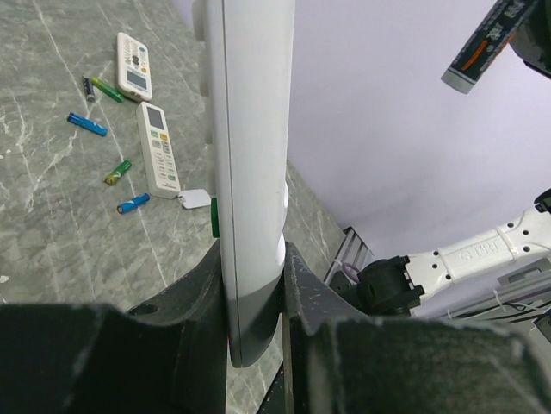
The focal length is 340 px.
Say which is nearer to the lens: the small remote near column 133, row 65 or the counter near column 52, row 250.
The counter.

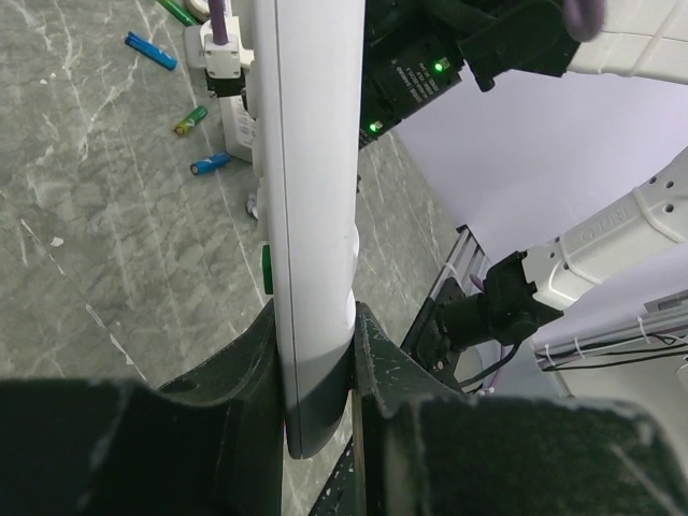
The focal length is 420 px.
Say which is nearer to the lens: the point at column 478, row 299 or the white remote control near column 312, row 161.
The white remote control near column 312, row 161.

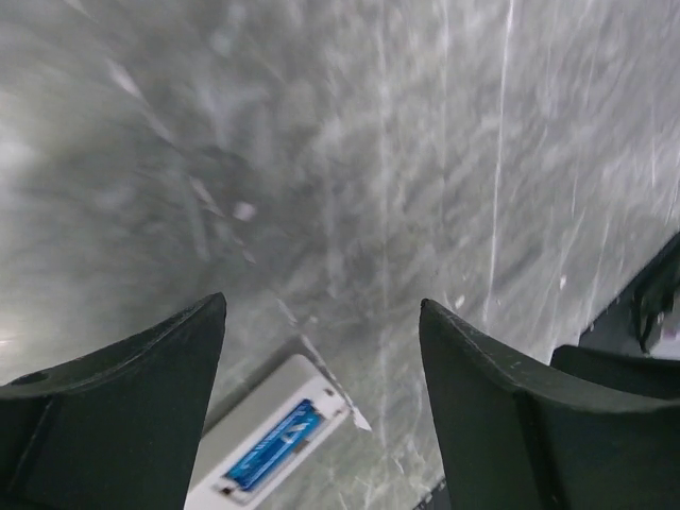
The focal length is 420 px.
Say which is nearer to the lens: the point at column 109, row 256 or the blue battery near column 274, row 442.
The point at column 109, row 256.

